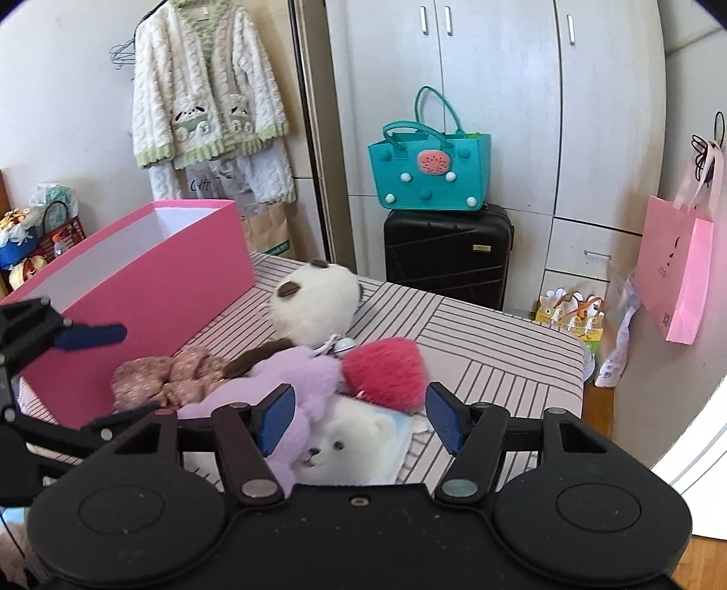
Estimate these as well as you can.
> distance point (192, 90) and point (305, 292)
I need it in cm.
The distance is about 96.5 cm.
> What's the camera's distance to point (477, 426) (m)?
It's 0.088 m away.
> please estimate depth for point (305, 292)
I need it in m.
Roughly 0.260 m from the viewpoint.
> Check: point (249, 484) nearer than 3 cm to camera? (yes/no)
No.
